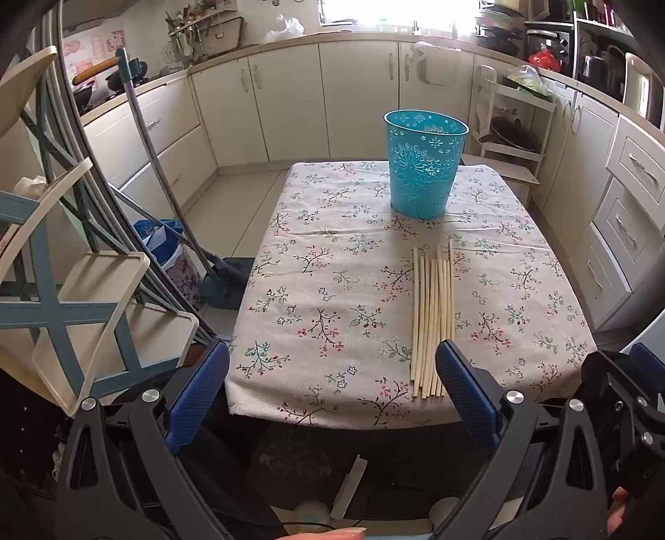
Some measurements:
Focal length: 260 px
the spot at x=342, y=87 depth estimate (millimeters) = 1022
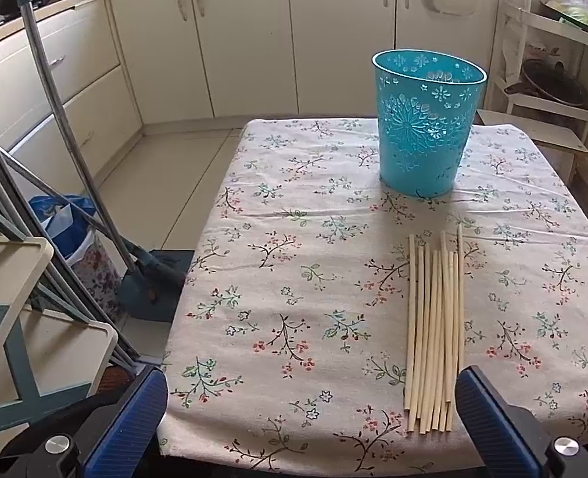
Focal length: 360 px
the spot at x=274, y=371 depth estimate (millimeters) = 274
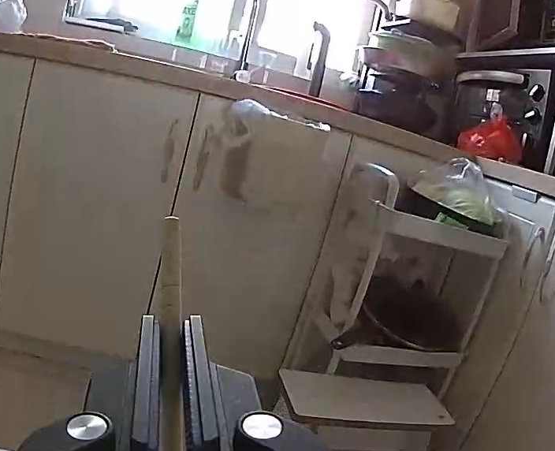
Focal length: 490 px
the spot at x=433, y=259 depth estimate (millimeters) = 1227
